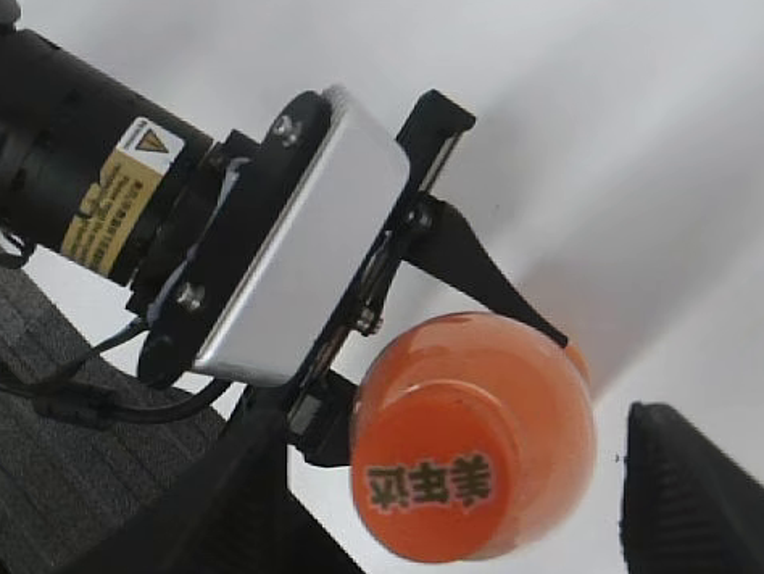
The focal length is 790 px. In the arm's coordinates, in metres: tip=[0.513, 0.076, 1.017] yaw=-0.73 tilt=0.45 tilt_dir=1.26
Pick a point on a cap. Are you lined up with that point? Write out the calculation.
Cap: at (431, 487)
Spot straight below the gripper: (472, 451)
Gap right in the image ~ -0.007 m
Gap up in the image ~ -0.006 m
Image right, in the arm's axes = (cos(yaw), sin(yaw)) = (cos(-0.73), sin(-0.73)) = (0.745, -0.667)
Image up, in the arm's axes = (-sin(yaw), cos(yaw)) = (0.667, 0.745)
Move = gap right * image right + gap up * image up = -0.007 * (0.745, -0.667) + (-0.006) * (0.667, 0.745) = (-0.009, 0.000) m
New position = tip + move = (0.513, 0.076) + (-0.009, 0.000) = (0.504, 0.076) m
Distance to move = sqrt((-0.009)**2 + 0.000**2) = 0.009 m
Lined up (within 0.02 m)? 0.009 < 0.02, so yes
